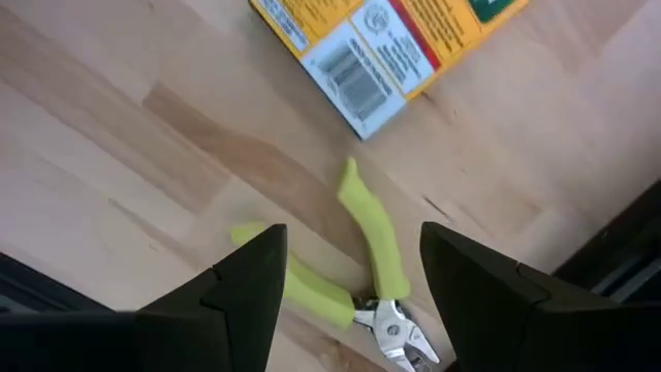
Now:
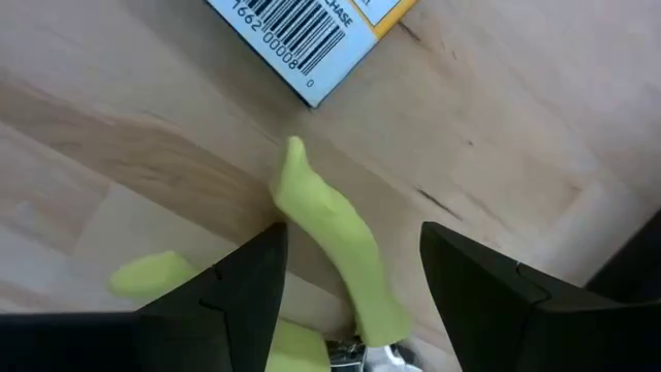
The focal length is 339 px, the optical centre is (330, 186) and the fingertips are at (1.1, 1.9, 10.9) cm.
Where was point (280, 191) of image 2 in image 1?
[340, 190]
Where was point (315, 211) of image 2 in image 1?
[359, 203]
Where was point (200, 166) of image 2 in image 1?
[289, 170]
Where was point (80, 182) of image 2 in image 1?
[214, 172]
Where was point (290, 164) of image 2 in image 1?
[348, 174]
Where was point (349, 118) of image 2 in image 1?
[385, 147]
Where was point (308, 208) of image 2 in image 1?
[356, 201]
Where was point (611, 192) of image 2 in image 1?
[564, 213]
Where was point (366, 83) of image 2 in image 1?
[398, 128]
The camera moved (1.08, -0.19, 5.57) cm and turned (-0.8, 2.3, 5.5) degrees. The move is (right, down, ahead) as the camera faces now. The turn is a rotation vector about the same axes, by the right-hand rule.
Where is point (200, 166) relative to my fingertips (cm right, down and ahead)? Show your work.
In image 1: (289, 170)
Lens distortion: small
With the camera's turn undone = (289, 170) rotated by (0.8, -2.3, -5.5) degrees = (274, 170)
Disparity in x = 274 - 200 = 74 px
Pixels from centre = 274 - 330 = -56 px
Depth = (focal length · move right - pixels from centre · move ahead) / disparity = (339 · 1.08 - (-56) · 5.57) / 74 = (366.12 - (-311.92)) / 74 = 678.04 / 74 = 9.2 cm
Right of the camera = (x - centre x) · depth / focal length = (200 - 330) · 9.2 / 339 = -3.5 cm
Down from the camera = (y - centre y) · depth / focal length = (166 - 186) · 9.2 / 339 = -0.5 cm
Offset = (right, down, depth) - fingertips = (-3.5, -0.5, 9.2) - (1.1, 1.9, 10.9) = (-4.6, -2.4, -1.7) cm
Would closing now pinch that exact spot? no
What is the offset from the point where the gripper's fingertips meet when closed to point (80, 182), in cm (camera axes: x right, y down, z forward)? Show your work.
In image 1: (214, 172)
Lens distortion: small
With the camera's turn undone = (214, 172) rotated by (0.8, -2.3, -5.5) degrees = (197, 179)
Disparity in x = 197 - 80 = 117 px
Pixels from centre = 197 - 330 = -133 px
Depth = (focal length · move right - pixels from centre · move ahead) / disparity = (339 · 1.08 - (-133) · 5.57) / 117 = (366.12 - (-740.81)) / 117 = 1106.93 / 117 = 9.5 cm
Right of the camera = (x - centre x) · depth / focal length = (80 - 330) · 9.5 / 339 = -7.0 cm
Down from the camera = (y - centre y) · depth / focal length = (182 - 186) · 9.5 / 339 = -0.1 cm
Offset = (right, down, depth) - fingertips = (-7.0, -0.1, 9.5) - (1.1, 1.9, 10.9) = (-8.1, -2.0, -1.4) cm
Would closing now pinch that exact spot? no
